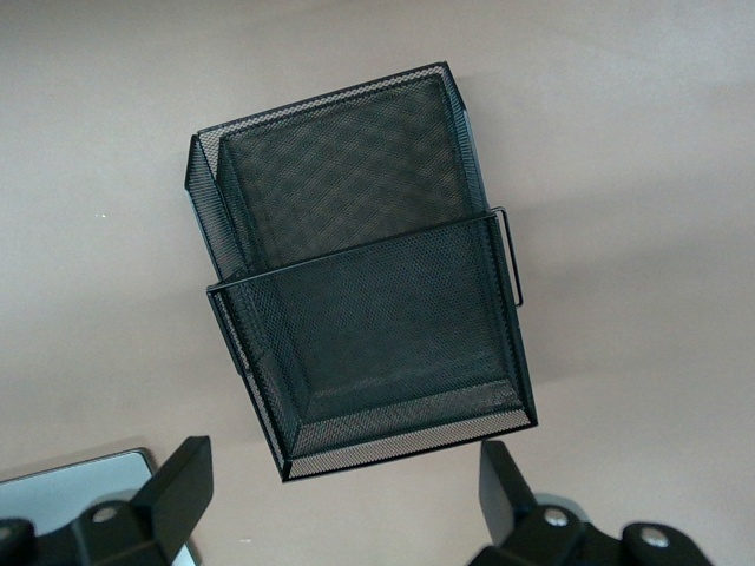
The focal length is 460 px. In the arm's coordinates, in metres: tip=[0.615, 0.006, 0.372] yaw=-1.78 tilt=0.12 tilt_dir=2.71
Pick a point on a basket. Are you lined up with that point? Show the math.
Basket: at (362, 295)
Going straight down, the gripper lands at: (375, 262)
Error right in the image: about -0.016 m
Error up in the image: about -0.039 m
Image right, in the arm's axes = (cos(yaw), sin(yaw)) = (cos(-1.78), sin(-1.78)) = (-0.208, -0.978)
Image up, in the arm's axes = (-sin(yaw), cos(yaw)) = (0.978, -0.208)
Move = error right * image right + error up * image up = -0.016 * (-0.208, -0.978) + (-0.039) * (0.978, -0.208) = (-0.035, 0.024) m
New position = tip + move = (0.615, 0.006) + (-0.035, 0.024) = (0.580, 0.030) m
Length of the move = sqrt((-0.035)^2 + 0.024^2) = 0.042 m
Lined up (within 0.02 m)? 0.042 >= 0.02, so no
